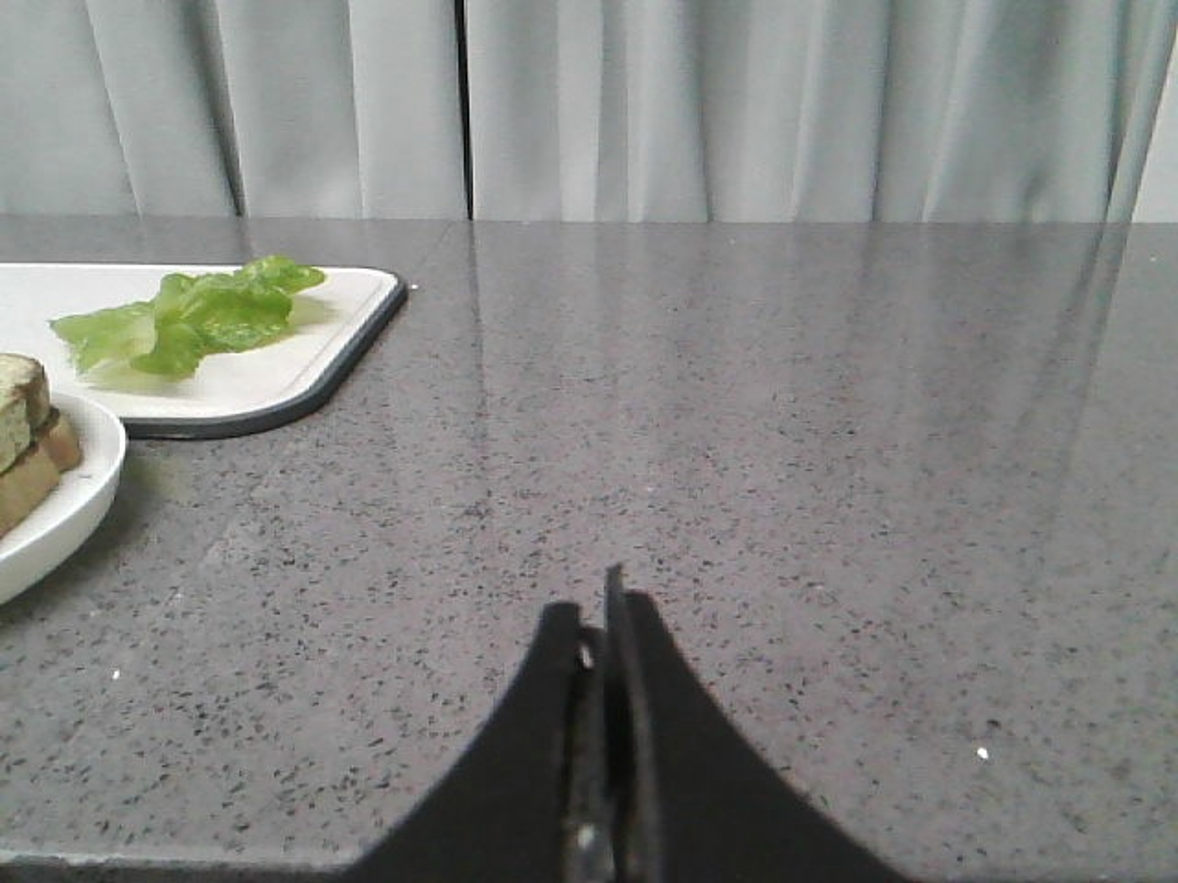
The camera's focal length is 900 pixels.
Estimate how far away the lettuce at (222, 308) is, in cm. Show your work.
Physical size ≈ 13.2 cm
Endpoints: (76, 365), (318, 271)
Size in pixels = √((318 − 76)² + (365 − 271)²) = 260 px
Distance = focal length × physical size / size in pixels = 900 × 13.2 / 260 = 45.7 cm
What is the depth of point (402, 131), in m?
0.735
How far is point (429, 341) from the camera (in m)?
0.493
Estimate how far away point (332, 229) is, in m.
0.734
